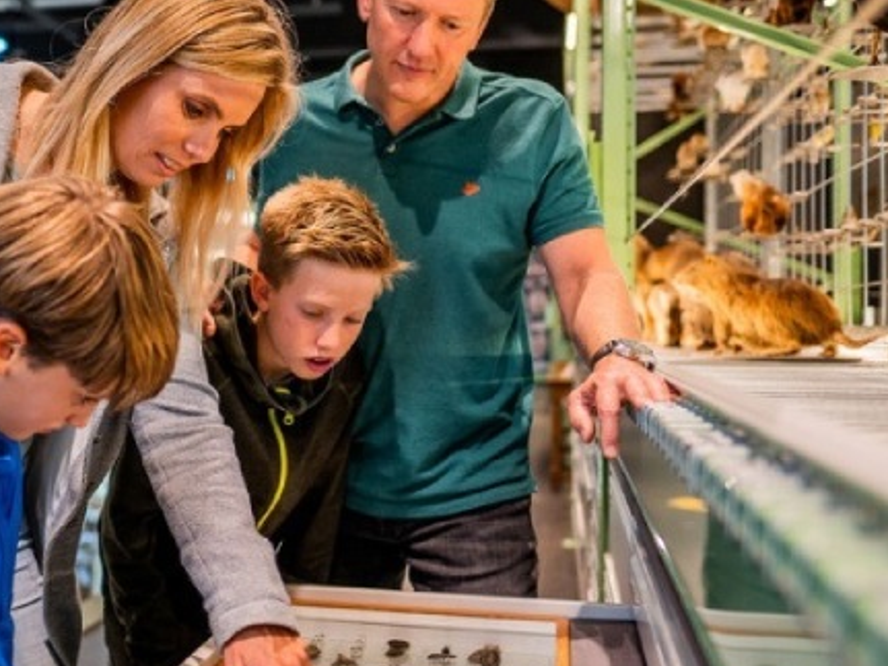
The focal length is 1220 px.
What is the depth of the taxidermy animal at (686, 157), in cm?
630.1
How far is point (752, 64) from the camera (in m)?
3.850
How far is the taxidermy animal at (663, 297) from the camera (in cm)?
348.6
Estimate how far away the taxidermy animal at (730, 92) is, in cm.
441.8
